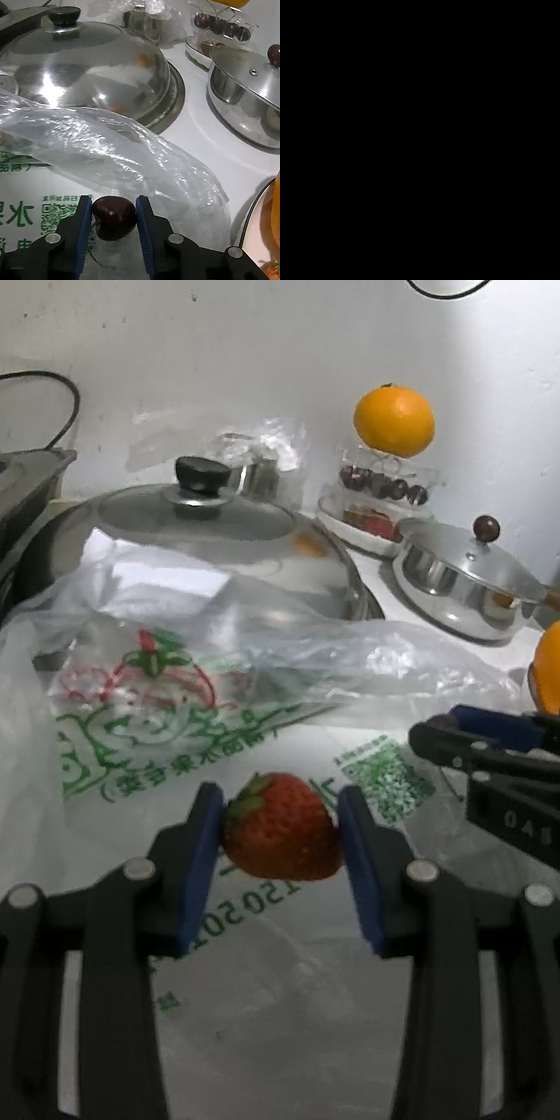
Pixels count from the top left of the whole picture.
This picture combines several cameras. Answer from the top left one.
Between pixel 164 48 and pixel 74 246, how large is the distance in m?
0.412

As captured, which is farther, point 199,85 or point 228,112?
point 199,85

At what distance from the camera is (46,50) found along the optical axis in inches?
7.47

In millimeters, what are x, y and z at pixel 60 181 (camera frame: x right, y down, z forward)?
(-64, 33, 150)

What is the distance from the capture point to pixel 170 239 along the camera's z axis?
0.077m

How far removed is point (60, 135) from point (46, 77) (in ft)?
0.327

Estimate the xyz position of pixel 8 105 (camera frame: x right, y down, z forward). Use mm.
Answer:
(-97, -27, 123)

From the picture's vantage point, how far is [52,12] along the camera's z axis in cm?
19.0

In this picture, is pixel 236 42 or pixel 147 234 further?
pixel 236 42

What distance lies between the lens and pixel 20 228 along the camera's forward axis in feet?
0.382

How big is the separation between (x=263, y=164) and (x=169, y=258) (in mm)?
177

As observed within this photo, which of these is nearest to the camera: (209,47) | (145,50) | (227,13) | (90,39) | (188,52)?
(90,39)

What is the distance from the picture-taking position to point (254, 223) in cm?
12.2

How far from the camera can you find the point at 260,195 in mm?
121

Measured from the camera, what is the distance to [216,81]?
0.702 feet

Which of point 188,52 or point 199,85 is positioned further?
point 188,52

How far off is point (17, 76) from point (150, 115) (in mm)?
147

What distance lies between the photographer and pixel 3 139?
132 millimetres

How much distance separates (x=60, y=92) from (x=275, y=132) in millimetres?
232

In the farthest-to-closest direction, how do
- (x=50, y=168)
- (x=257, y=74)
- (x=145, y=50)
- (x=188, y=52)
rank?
1. (x=188, y=52)
2. (x=145, y=50)
3. (x=257, y=74)
4. (x=50, y=168)

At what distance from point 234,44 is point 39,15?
389 millimetres

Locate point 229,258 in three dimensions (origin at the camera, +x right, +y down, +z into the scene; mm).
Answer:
(38, 46, 64)

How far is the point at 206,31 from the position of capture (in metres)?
0.302
